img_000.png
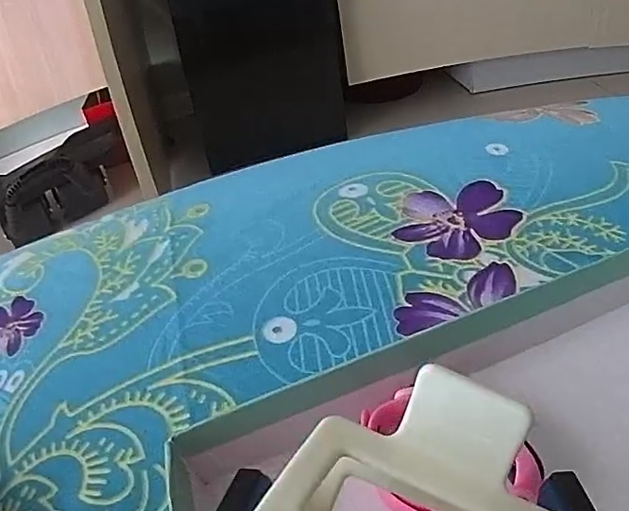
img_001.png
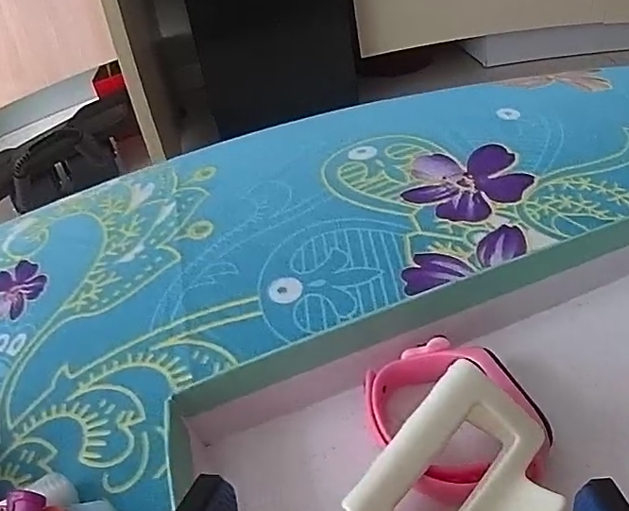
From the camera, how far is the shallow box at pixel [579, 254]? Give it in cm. I'd estimate 20.8 centimeters.
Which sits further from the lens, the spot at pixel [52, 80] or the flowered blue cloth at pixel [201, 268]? The spot at pixel [52, 80] is farther.
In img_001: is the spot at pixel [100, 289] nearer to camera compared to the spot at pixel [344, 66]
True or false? True
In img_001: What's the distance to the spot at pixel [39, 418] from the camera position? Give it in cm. Depth: 22.7 centimeters.
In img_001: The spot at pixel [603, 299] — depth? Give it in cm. Maybe 21.4 centimeters.
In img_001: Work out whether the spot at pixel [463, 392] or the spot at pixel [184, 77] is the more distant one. The spot at pixel [184, 77] is deeper.
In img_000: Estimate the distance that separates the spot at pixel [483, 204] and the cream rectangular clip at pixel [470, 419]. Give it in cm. I'd say 21.2 centimeters.
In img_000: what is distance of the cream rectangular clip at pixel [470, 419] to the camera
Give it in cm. 10.3 centimeters, roughly.
